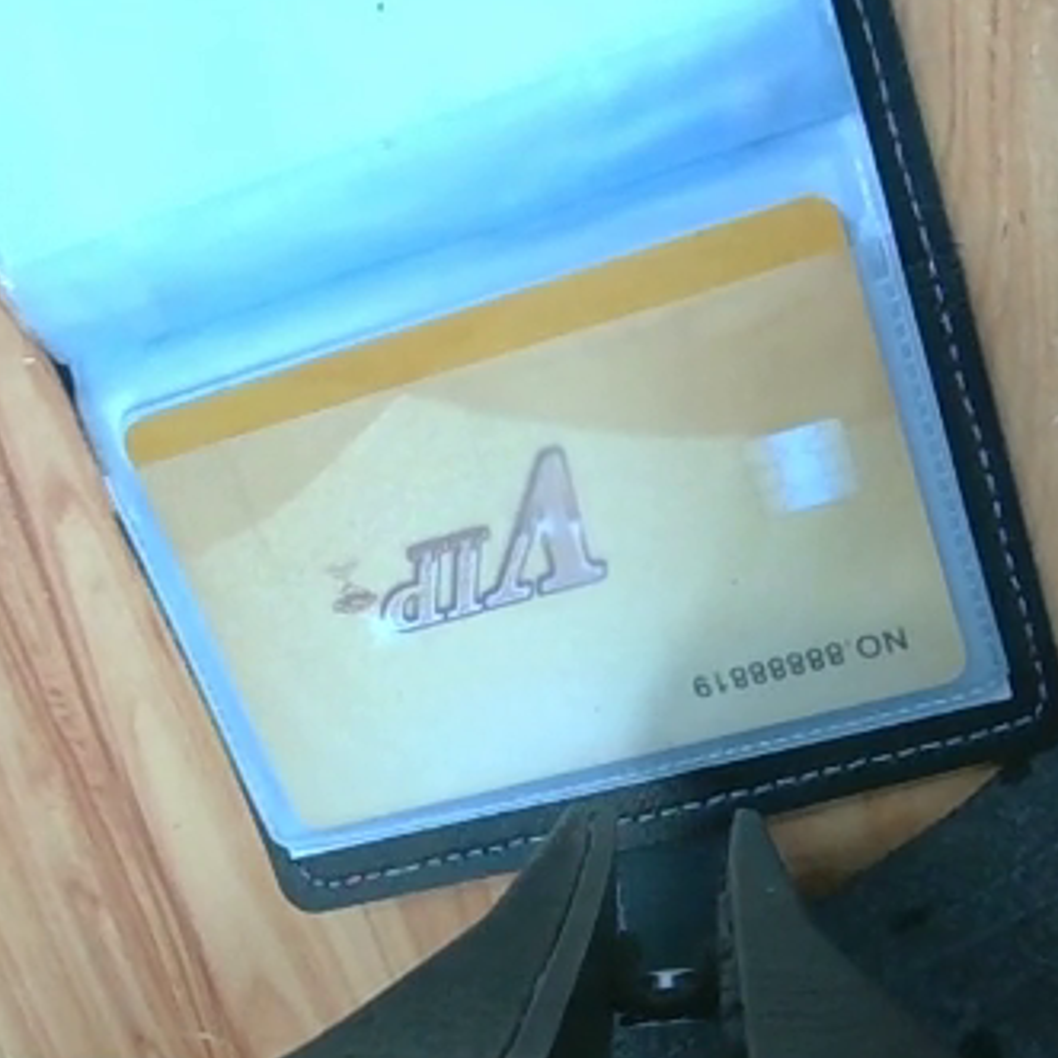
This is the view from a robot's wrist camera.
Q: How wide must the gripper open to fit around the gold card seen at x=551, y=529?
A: 5.4 cm
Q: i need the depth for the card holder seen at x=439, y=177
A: 13.9 cm
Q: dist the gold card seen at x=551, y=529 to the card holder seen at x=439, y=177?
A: 3.8 cm
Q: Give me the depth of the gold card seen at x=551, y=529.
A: 15.3 cm
